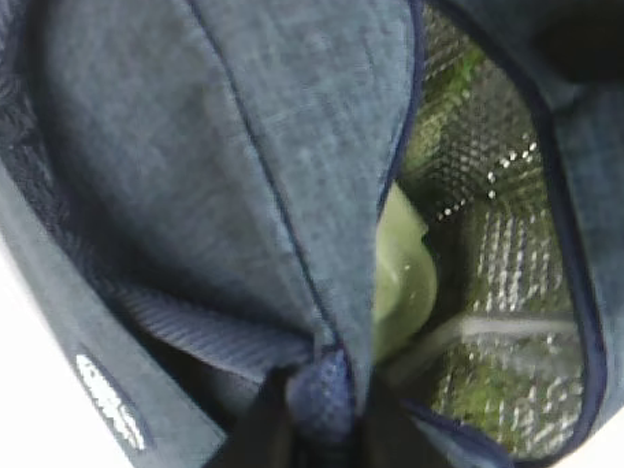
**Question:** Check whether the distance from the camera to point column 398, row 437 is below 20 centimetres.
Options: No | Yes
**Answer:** Yes

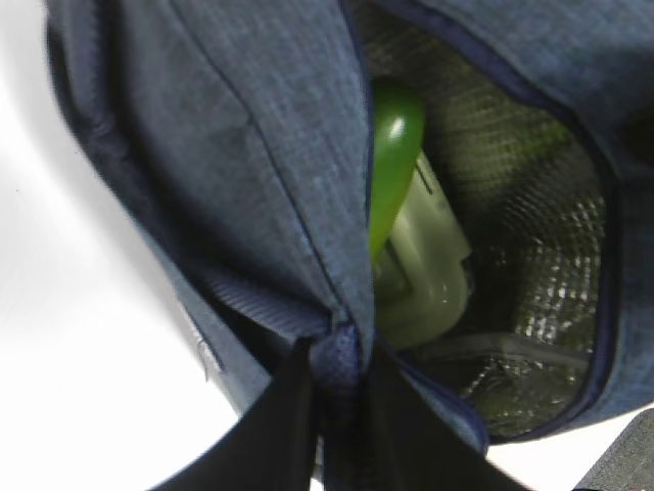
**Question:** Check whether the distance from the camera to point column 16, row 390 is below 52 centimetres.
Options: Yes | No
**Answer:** Yes

